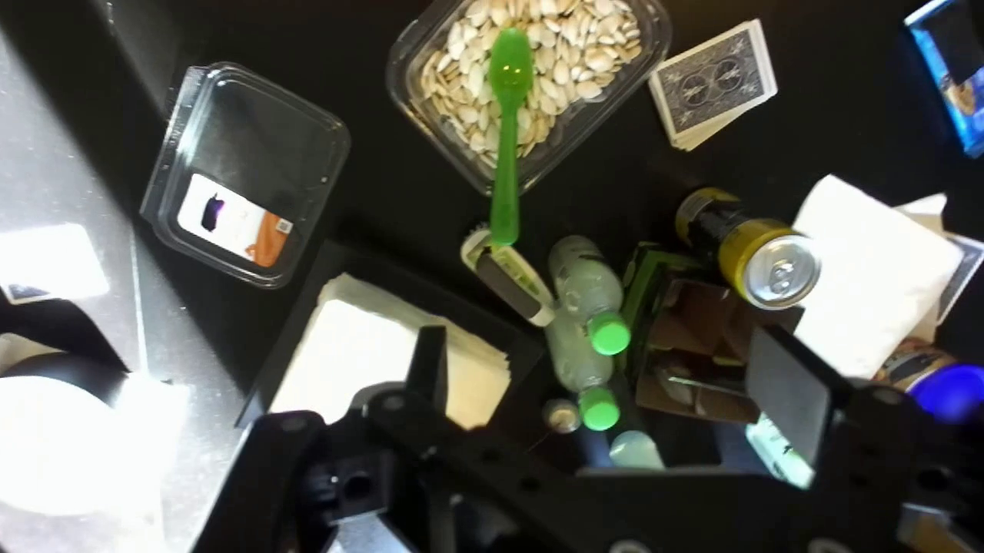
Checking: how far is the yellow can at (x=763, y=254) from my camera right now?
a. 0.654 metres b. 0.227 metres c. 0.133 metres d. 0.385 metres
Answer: d. 0.385 metres
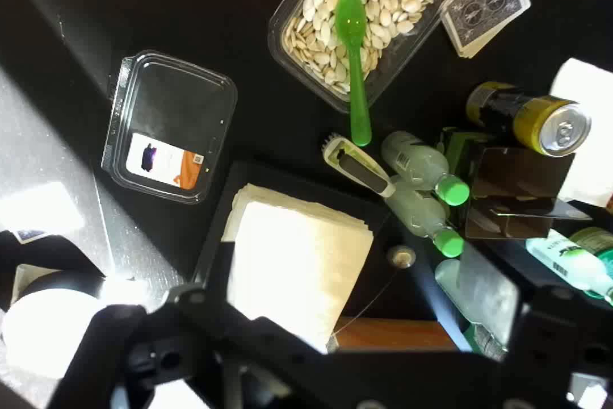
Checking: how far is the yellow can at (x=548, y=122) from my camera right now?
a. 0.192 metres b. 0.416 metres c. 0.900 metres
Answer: b. 0.416 metres
